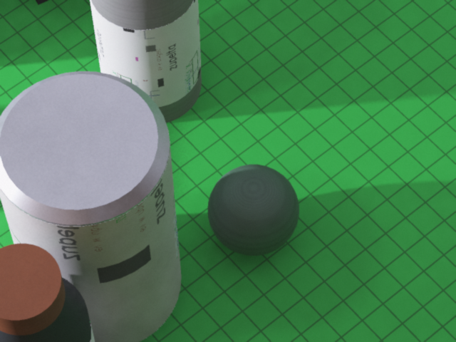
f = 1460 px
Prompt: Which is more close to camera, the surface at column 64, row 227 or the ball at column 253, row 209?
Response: The surface at column 64, row 227

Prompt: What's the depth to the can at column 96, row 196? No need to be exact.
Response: About 21 inches

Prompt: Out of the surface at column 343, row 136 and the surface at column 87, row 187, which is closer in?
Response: The surface at column 87, row 187

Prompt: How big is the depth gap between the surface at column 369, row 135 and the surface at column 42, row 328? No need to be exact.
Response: About 6 inches

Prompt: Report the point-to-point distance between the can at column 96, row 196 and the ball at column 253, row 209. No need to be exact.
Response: About 4 inches

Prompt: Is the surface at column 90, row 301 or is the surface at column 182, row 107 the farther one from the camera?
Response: The surface at column 182, row 107

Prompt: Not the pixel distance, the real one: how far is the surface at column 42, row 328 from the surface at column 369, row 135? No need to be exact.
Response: About 9 inches

